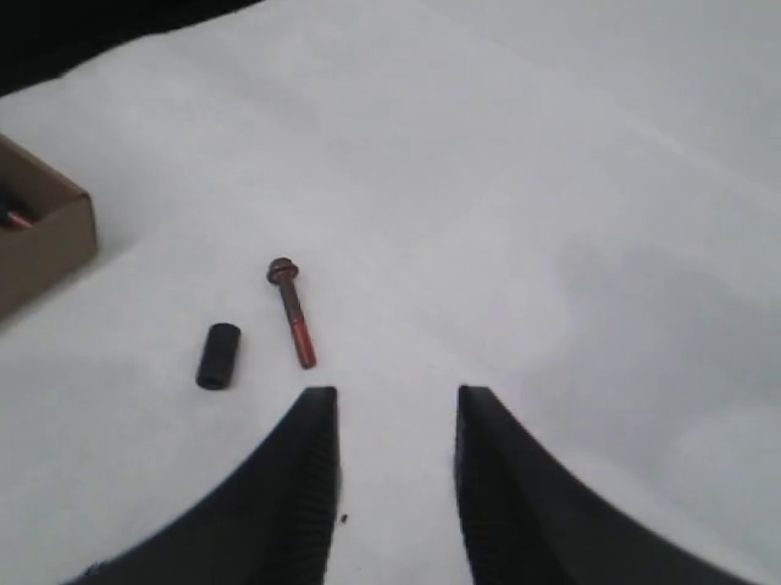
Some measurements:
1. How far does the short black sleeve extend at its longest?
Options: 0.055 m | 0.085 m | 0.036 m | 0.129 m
0.036 m
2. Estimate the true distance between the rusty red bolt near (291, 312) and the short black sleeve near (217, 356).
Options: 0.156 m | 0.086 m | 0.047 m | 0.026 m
0.047 m
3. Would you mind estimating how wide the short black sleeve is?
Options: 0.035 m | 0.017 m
0.017 m
